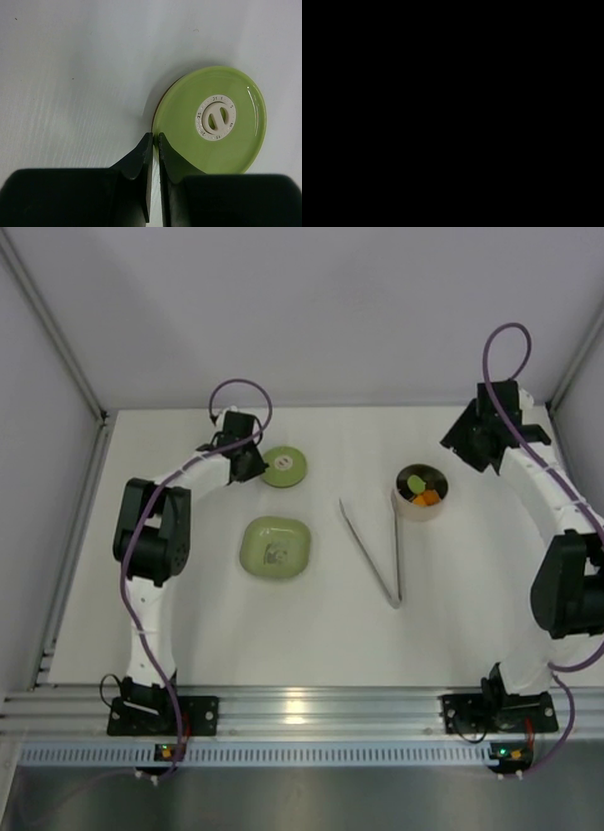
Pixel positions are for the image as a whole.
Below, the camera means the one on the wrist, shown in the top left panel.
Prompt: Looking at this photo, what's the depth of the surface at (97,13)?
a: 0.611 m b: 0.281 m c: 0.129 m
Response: c

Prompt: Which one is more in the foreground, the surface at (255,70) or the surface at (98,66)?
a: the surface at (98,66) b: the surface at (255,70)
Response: a

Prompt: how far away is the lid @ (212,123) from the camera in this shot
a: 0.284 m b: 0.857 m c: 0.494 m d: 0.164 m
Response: d

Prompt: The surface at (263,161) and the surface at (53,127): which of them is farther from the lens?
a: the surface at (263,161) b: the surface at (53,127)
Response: a

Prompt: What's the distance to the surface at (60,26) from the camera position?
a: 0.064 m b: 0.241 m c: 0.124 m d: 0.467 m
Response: c

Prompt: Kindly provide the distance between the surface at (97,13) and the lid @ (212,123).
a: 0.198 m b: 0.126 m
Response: b

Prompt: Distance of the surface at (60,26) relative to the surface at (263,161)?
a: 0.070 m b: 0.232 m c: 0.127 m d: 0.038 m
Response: b

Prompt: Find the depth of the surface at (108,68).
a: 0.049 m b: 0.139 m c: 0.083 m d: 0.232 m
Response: b

